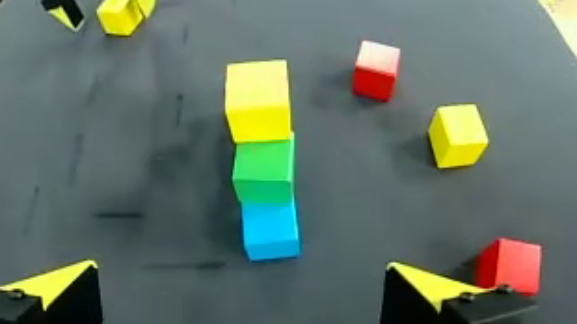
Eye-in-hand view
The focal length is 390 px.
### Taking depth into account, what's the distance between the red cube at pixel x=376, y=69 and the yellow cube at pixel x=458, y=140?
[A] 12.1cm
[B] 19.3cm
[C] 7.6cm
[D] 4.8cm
[C]

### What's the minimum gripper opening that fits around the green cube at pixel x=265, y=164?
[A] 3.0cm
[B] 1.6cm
[A]

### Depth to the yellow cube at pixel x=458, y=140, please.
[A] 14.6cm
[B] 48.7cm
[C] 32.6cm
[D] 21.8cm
[D]

